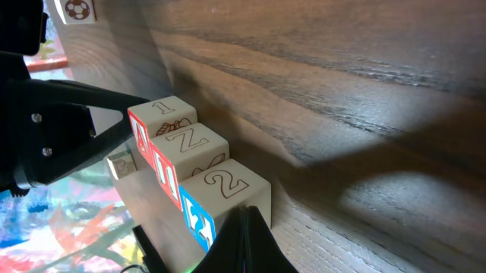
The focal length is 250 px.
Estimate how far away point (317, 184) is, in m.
0.08
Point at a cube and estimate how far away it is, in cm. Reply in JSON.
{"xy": [161, 116], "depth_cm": 13.1}
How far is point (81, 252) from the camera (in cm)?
115.0
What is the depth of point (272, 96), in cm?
8.6
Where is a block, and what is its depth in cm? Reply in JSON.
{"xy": [226, 186], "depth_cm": 10.4}
